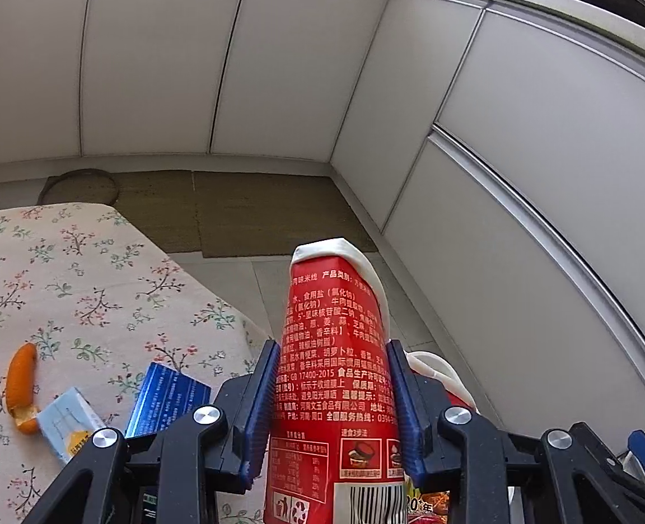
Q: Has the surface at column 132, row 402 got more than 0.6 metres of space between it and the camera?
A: no
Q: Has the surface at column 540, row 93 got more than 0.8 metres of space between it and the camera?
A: no
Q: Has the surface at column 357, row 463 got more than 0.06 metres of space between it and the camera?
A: yes
